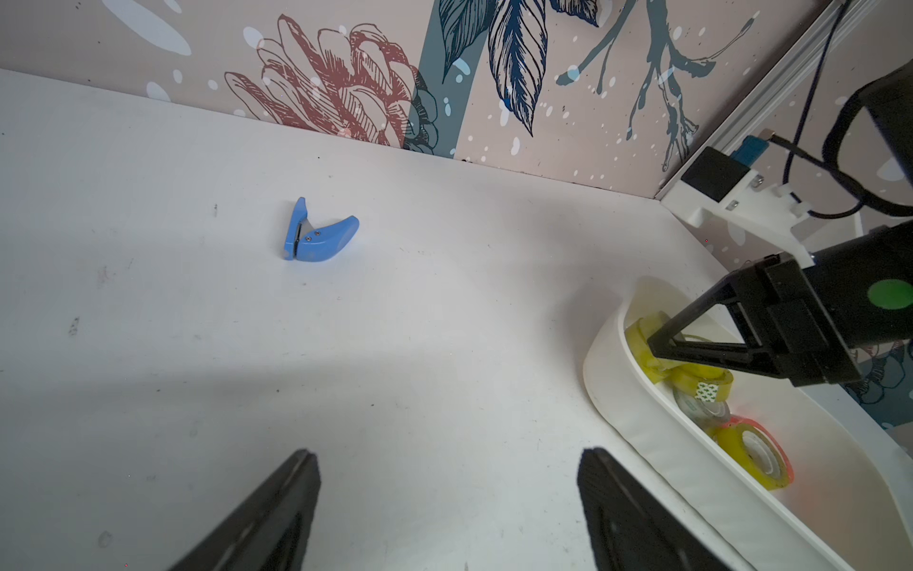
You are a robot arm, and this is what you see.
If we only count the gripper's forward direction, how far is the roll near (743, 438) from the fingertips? approx. 5.2 inches
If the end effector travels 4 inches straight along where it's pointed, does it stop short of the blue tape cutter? yes
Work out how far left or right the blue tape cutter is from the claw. left by 4.3 inches
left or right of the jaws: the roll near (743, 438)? right
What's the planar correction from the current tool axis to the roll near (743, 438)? right by 10.4 inches, then down by 6.4 inches
